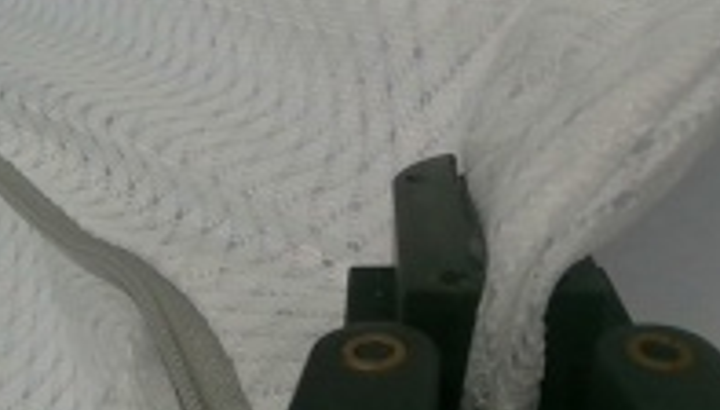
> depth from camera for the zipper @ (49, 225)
0.187m.
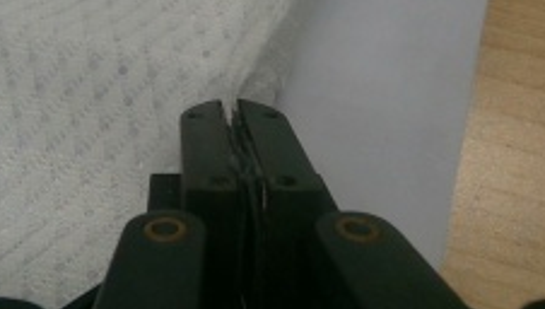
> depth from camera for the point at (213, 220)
0.077m.
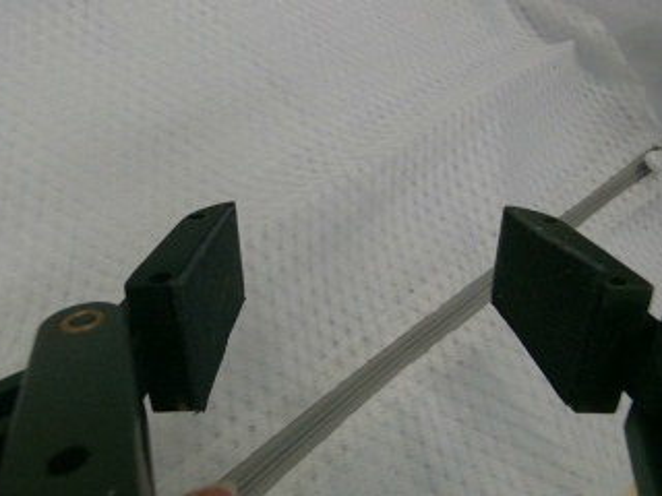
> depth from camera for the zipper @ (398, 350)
0.170m.
